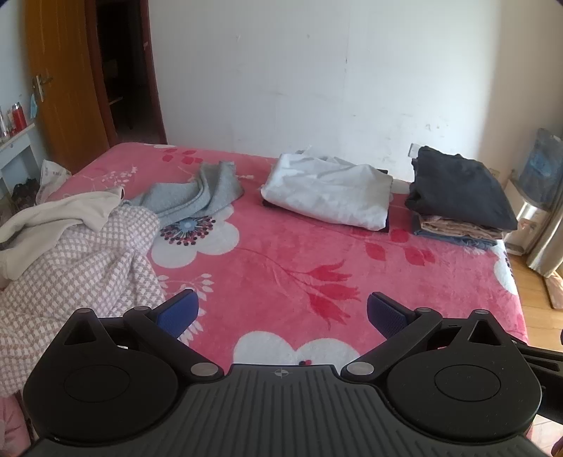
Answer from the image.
[request] depth of point x=250, y=388
Measure in cm. Leave out the unit.
[reply] 5.5
[request] depth of point x=469, y=322
Measure in cm. Leave out the unit.
[reply] 7.7
[request] depth of point x=447, y=240
Measure in cm. Leave out the unit.
[reply] 54.6
[request] depth of point x=152, y=218
Measure in cm. Leave out the unit.
[reply] 52.4
[request] depth of point x=116, y=119
Measure in cm. Leave out the unit.
[reply] 222.0
[request] depth of point x=413, y=97
Measure in cm. Leave out the unit.
[reply] 112.1
[request] how about point x=254, y=29, is it farther than 85 cm from the camera
Answer yes or no.
[reply] Yes.
[request] If I drew a straight line from point x=413, y=97 to point x=447, y=240, how long would it be? Measure in cm. Leave out the unit.
[reply] 95.7
